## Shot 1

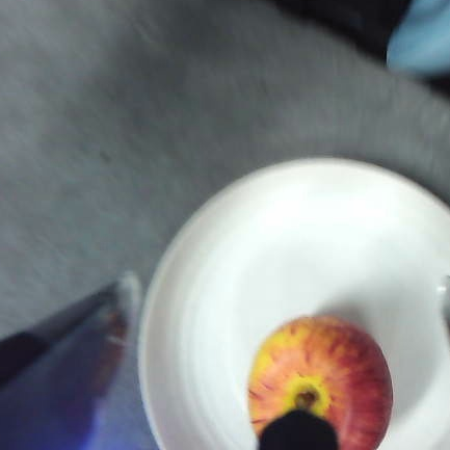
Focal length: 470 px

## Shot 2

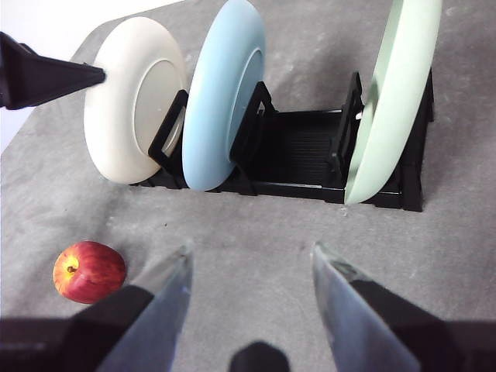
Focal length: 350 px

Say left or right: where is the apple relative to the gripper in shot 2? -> Left.
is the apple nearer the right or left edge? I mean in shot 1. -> Right.
